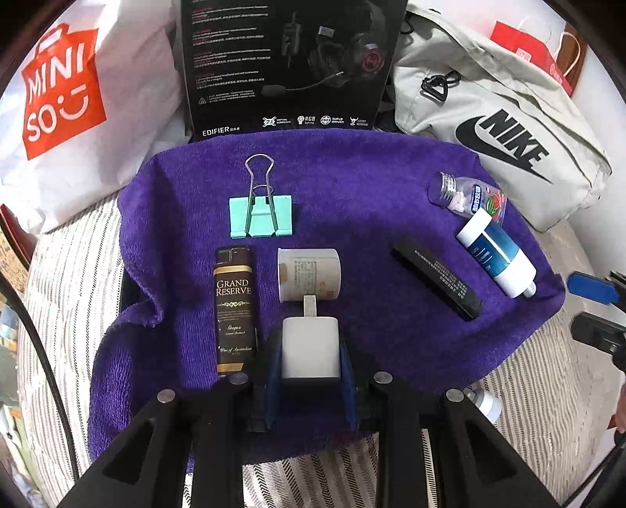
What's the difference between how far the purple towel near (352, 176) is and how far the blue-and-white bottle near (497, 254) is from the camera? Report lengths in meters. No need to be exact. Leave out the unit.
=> 0.05
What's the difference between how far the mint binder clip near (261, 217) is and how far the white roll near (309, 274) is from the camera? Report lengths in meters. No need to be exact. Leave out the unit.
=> 0.03
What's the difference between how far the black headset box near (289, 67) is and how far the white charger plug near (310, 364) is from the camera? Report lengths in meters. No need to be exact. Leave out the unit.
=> 0.07
